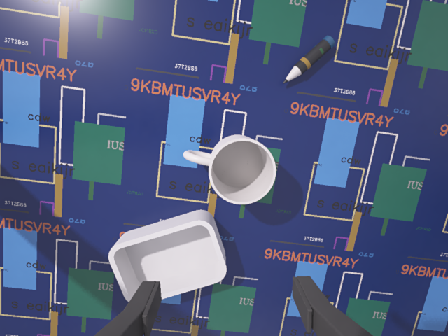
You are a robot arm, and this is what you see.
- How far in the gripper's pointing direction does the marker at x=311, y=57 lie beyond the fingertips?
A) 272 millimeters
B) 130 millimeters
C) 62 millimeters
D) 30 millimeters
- A) 272 millimeters
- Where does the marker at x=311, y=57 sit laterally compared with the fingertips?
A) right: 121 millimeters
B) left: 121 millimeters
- A) right: 121 millimeters
